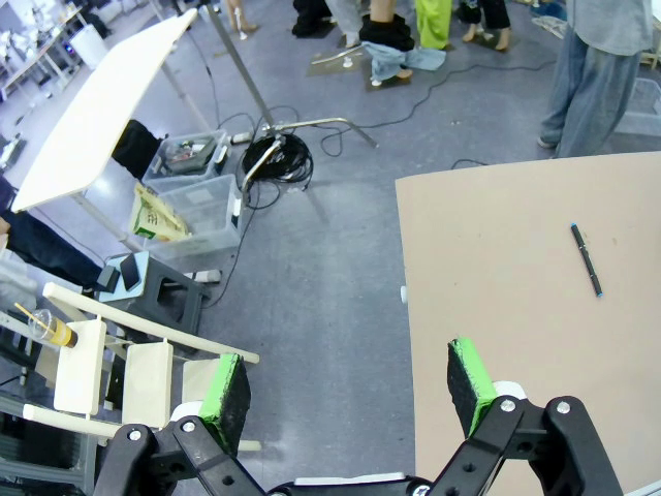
What's the z-distance of the wooden chair at 148,384 from the camera in feet? No need to be exact.
4 ft
Estimate the real-world distance between the surface at 126,51 and the dark blue-black pen at 587,260. Answer in feet. No need to be exact.
7 ft
What is the depth value of the surface at 479,136 in feet? No need to be exact.
6 ft
Quick sanity check: the dark blue-black pen at 587,260 more than 0.7 ft out from the camera? (Y/N)
Y
If you measured from the camera, would the surface at 473,287 or the surface at 295,199 be closer?
The surface at 473,287
In this picture, how far from the camera is the surface at 463,149 in feet? No need to be exact.
6 ft
